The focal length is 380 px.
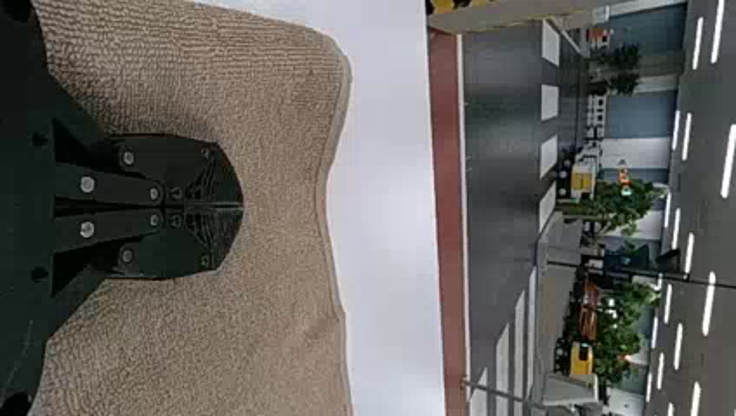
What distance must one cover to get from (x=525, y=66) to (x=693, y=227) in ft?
22.38

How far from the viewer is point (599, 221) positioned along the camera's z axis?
7.74 m

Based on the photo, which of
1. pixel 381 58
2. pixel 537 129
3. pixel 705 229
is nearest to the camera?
pixel 381 58

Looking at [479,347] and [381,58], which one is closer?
[381,58]

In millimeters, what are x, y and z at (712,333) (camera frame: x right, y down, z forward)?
(5980, 2216, 6476)

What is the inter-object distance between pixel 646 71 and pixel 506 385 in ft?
39.29

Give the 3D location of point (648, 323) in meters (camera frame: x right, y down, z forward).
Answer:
(8.958, 3.747, 11.902)

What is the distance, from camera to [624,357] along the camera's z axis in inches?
346.44

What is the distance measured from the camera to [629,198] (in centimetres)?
769.8

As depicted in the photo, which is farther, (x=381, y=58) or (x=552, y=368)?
(x=552, y=368)

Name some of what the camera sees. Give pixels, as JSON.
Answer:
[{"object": "towel", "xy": [278, 215]}]

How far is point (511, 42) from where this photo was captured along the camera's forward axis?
4120mm

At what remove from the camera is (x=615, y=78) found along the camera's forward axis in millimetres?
12339

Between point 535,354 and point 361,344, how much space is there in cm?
707.2

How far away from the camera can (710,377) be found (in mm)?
6413

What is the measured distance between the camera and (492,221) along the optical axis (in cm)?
384.6

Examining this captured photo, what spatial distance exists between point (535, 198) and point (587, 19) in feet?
12.21

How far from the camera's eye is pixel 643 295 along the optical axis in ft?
37.37
